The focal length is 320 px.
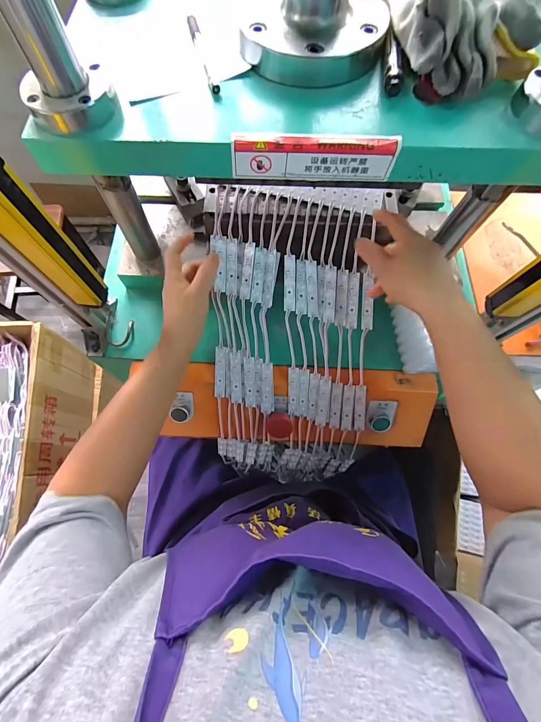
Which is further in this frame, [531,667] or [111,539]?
[111,539]

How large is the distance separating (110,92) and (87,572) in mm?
411

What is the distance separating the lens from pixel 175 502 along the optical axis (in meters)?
0.58

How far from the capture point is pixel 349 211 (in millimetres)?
439

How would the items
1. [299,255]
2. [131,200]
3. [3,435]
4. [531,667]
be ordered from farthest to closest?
[3,435] > [299,255] > [131,200] > [531,667]

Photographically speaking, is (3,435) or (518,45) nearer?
(518,45)

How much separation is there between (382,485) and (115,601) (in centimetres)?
53.6

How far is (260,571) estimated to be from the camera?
26.5 centimetres

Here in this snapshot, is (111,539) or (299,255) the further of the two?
(299,255)

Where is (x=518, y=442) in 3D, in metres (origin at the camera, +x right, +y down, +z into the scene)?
(0.221, 0.071, 0.310)

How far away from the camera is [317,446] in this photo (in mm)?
532

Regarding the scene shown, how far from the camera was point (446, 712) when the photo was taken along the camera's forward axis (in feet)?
0.66

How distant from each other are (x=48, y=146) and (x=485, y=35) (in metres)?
0.42

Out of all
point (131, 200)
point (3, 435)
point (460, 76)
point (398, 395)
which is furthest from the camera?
point (3, 435)

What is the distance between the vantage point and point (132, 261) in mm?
474

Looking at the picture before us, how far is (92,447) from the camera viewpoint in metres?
0.35

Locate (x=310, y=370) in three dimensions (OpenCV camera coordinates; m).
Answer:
(0.054, 0.012, 0.462)

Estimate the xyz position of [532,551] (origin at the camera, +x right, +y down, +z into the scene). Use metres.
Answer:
(0.209, 0.151, 0.283)

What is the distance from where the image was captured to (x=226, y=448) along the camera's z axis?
543mm

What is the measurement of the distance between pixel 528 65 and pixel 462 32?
0.08 metres

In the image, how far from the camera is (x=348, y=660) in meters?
0.22

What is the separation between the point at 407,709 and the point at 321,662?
4.9 centimetres

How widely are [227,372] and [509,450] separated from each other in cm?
32.1
